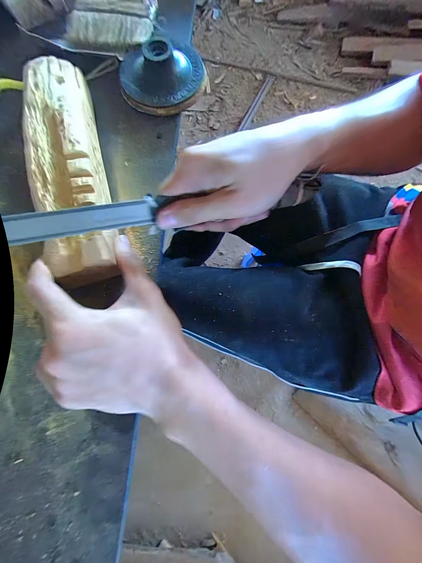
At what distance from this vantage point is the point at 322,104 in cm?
117.0

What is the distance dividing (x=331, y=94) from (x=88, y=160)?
1419 millimetres

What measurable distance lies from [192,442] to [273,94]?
4.825 feet

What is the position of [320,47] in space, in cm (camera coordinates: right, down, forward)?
(56.0, -119.5, 121.3)

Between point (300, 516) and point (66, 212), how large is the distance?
25.9 cm

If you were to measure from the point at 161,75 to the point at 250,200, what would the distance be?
17.2 centimetres

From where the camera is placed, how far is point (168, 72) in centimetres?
23.7

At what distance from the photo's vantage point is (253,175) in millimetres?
176

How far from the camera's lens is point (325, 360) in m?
0.354

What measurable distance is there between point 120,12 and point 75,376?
374 mm

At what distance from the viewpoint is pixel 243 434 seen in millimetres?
158

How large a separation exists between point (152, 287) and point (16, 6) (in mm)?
349

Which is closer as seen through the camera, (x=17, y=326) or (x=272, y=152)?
(x=272, y=152)

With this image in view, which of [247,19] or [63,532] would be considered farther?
[247,19]

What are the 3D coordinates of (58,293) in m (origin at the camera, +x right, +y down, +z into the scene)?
(-0.105, 0.008, 0.163)

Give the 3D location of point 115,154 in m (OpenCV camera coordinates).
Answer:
(-0.098, -0.129, 0.243)

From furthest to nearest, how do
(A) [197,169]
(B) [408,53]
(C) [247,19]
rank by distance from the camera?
(C) [247,19] → (B) [408,53] → (A) [197,169]

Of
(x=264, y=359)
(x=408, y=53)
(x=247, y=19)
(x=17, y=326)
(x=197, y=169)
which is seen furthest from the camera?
(x=247, y=19)

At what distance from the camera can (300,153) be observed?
185 mm

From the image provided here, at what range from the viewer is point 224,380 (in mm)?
903

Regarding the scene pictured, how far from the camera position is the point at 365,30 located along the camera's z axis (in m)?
1.153

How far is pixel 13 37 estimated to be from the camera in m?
0.276

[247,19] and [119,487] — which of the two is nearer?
[119,487]
